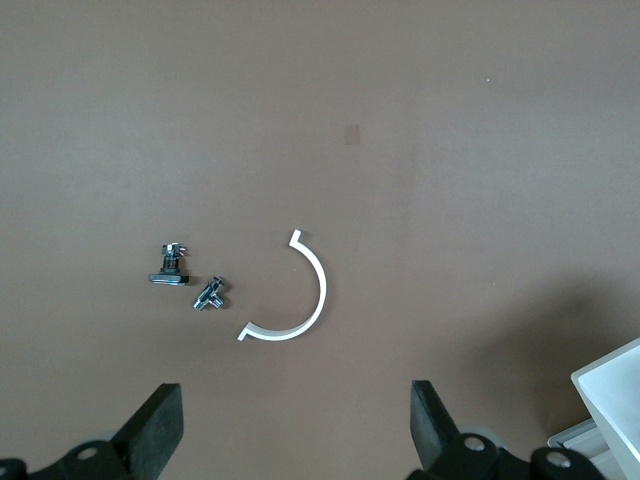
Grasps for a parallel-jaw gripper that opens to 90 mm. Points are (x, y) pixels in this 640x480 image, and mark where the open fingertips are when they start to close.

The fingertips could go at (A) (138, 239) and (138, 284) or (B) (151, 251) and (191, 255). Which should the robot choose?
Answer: B

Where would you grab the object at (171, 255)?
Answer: [[149, 271], [192, 278]]

